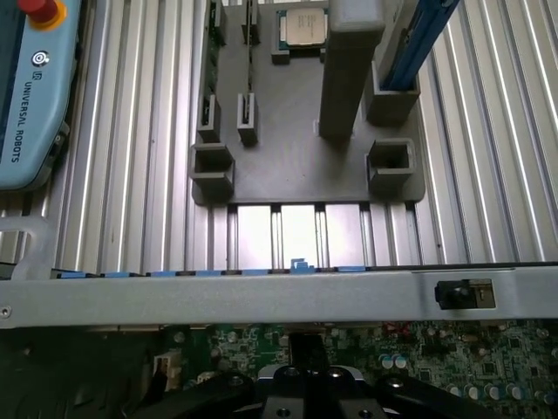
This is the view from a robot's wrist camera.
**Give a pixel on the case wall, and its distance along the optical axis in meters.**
(261, 295), 0.120 m

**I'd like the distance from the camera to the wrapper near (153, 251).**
The camera can't see the wrapper from here.

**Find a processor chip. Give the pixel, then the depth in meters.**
(303, 25), 0.336 m

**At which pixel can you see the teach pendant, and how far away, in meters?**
(27, 97), 0.314 m

